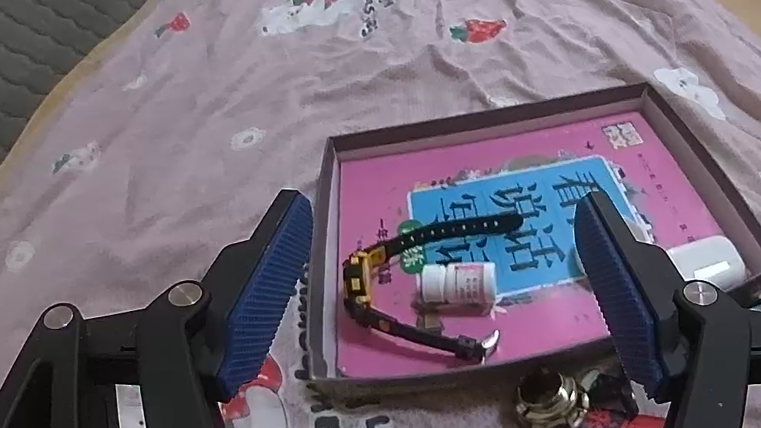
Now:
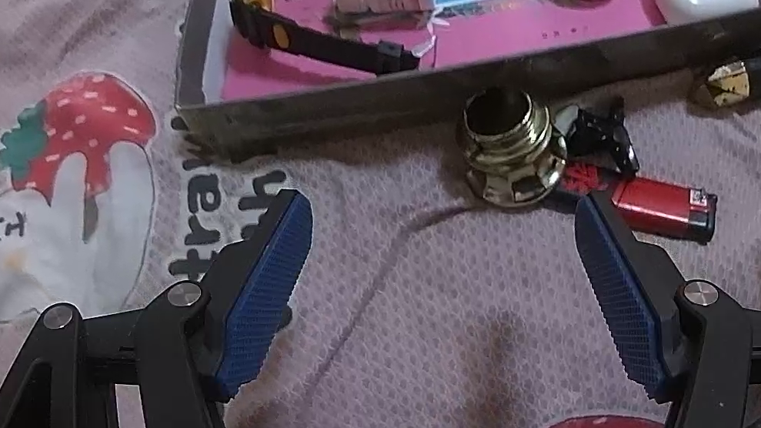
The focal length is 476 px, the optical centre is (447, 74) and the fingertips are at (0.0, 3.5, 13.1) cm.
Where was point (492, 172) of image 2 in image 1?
[536, 422]
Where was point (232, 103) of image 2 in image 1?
[353, 379]
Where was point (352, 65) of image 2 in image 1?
[437, 347]
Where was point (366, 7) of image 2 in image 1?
[444, 299]
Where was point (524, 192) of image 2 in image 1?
out of view
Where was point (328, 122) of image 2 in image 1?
[420, 388]
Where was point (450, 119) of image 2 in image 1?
[507, 383]
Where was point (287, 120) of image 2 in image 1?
[390, 386]
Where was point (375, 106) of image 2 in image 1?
[455, 379]
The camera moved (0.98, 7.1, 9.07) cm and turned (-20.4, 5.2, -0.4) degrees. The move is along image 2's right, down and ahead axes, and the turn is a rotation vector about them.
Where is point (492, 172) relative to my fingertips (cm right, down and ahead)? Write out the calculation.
Same point in image 1: (536, 422)
Lens distortion: too large to triangulate
Depth by eye: about 17.6 cm
Right of the camera = (x - centre x) * depth / focal length = (492 - 447) * 17.6 / 476 = 1.7 cm
Down from the camera = (y - centre y) * depth / focal length = (172 - 74) * 17.6 / 476 = 3.6 cm
Offset = (right, down, depth) - fingertips = (1.7, 3.6, 17.6) - (0.0, 3.5, 13.1) = (1.7, 0.1, 4.5) cm
Between the fingers? no
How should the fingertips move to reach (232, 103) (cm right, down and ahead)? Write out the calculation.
Same point in image 1: (353, 379)
Lens distortion: large, but it mostly cancels out here
With the camera's turn undone = (353, 379) rotated by (20.4, -5.2, 0.4) degrees = (322, 180)
Disparity in x = 322 - 232 = 90 px
Pixels from centre = 322 - 447 = -125 px
Depth = (focal length * move right - pixels from centre * move ahead) / disparity = (476 * 0.98 - (-125) * 9.07) / 90 = (466.48 - (-1133.75)) / 90 = 1600.23 / 90 = 17.8 cm
Right of the camera: about -8.7 cm
Down from the camera: about 1.2 cm
Offset = (right, down, depth) - fingertips = (-8.7, 1.2, 17.8) - (0.0, 3.5, 13.1) = (-8.7, -2.3, 4.7) cm
Between the fingers? no
